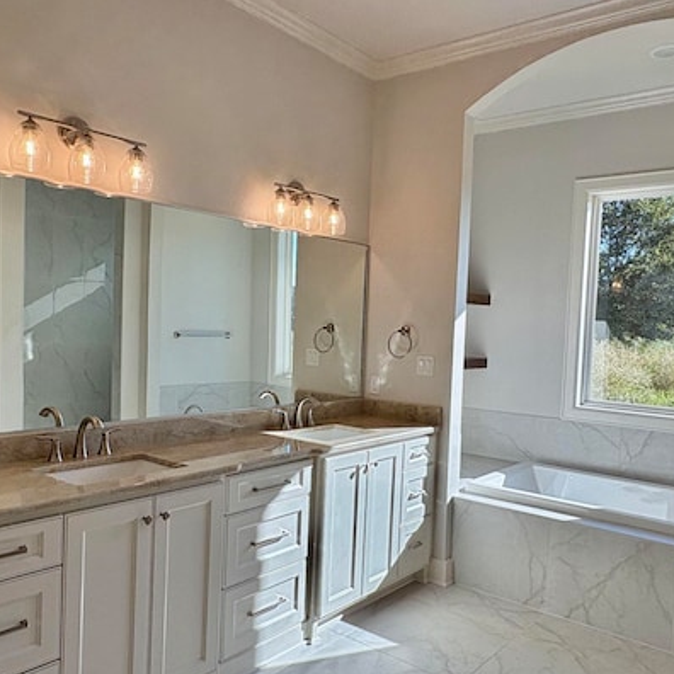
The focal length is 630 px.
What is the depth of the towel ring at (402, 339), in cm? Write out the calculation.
Edge pixels: (400, 325), (400, 359)
Physical size ≈ 19.2 cm
Size in pixels = 359 - 325 = 34 px
Distance from the camera = focal length * physical size / size in pixels = 630 * 19.2 / 34 = 355.8 cm
